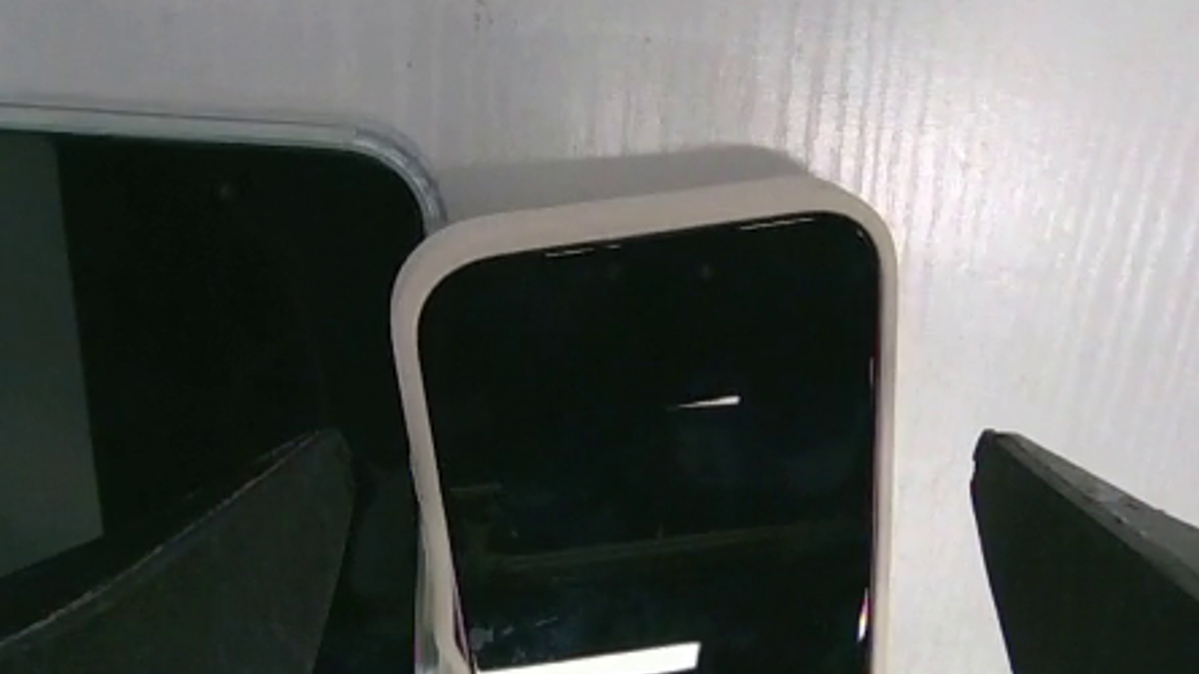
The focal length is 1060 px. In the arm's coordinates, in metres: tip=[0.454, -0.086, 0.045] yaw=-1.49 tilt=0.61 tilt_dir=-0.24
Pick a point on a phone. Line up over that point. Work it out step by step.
Phone: at (647, 562)
Spot straight below the gripper: (636, 409)
Gap right in the image ≈ 0.003 m
Gap up in the image ≈ -0.028 m
Image right, in the arm's axes = (cos(yaw), sin(yaw)) = (cos(-1.49), sin(-1.49)) = (0.081, -0.997)
Image up, in the arm's axes = (-sin(yaw), cos(yaw)) = (0.997, 0.081)
Move = gap right × image right + gap up × image up = 0.003 × (0.081, -0.997) + (-0.028) × (0.997, 0.081) = (-0.028, -0.005) m
Target = tip + move = (0.454, -0.086) + (-0.028, -0.005) = (0.426, -0.091) m
Distance to move = √((-0.028)² + (-0.005)²) = 0.028 m
Already lined up (within 0.02 m)? 0.028 ≥ 0.02, so no
